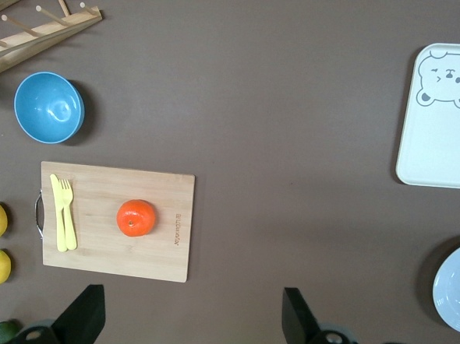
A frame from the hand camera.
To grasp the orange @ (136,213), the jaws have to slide left.
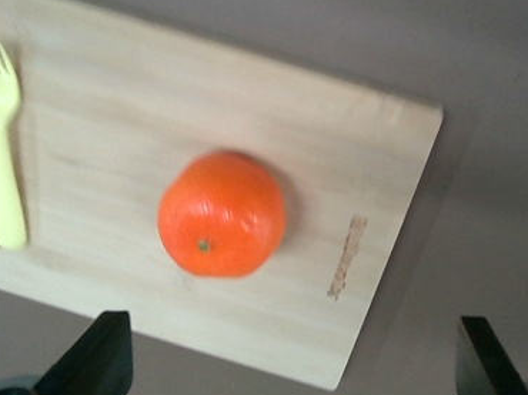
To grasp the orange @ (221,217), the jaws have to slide left.
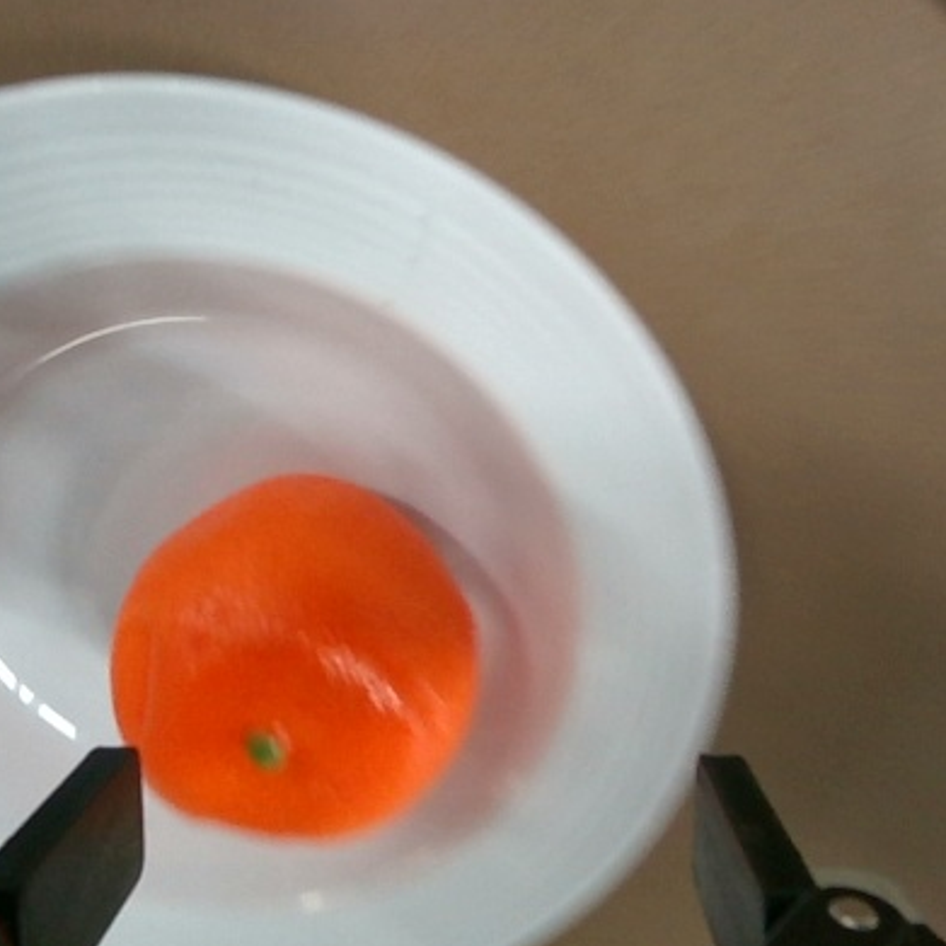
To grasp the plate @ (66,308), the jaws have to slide left.
